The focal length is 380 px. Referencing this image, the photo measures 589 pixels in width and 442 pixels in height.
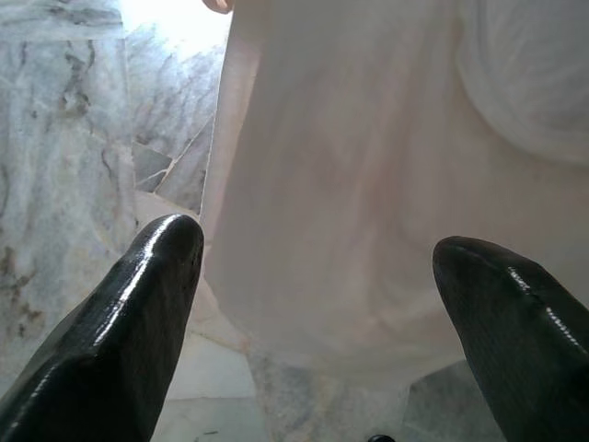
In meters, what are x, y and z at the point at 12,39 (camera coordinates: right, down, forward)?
(-0.710, -0.451, 0.921)

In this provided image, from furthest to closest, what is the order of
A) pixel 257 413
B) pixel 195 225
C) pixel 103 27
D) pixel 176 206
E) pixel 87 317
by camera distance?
pixel 103 27 → pixel 176 206 → pixel 257 413 → pixel 195 225 → pixel 87 317

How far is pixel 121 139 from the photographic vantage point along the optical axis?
848 millimetres

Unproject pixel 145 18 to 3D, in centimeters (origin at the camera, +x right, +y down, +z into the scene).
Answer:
(-42.5, -56.3, 103.1)

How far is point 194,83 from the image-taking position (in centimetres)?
96.2

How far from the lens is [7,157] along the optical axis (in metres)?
0.78

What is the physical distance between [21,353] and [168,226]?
2.426 feet

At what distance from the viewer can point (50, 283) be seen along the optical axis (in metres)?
0.69

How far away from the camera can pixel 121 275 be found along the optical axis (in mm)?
69

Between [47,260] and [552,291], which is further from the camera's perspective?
[47,260]

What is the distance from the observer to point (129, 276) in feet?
0.22

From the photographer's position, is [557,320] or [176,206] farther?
[176,206]

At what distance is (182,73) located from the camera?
38.14 inches

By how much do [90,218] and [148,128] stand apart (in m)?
0.25

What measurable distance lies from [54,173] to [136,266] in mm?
873

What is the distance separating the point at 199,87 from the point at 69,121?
31.2 centimetres

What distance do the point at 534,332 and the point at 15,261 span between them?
858 mm

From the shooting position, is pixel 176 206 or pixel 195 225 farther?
pixel 176 206

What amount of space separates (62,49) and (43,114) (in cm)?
21.2

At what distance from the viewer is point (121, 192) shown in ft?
2.60

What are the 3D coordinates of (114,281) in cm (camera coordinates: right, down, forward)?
(-3.4, 1.1, 6.8)

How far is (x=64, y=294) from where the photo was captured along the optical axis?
68.9 centimetres

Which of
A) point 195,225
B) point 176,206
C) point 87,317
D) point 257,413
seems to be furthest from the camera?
point 176,206
